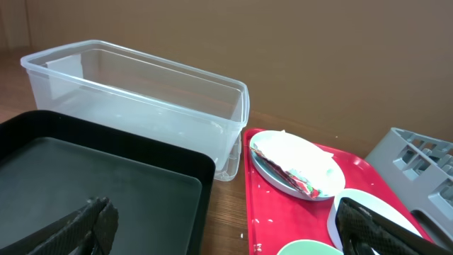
Q: Does the TCP fall short of the bowl at x=359, y=195 after 9 centimetres along its heading?
A: yes
Q: does the tool need to go right to center on the bowl at x=359, y=195
A: yes
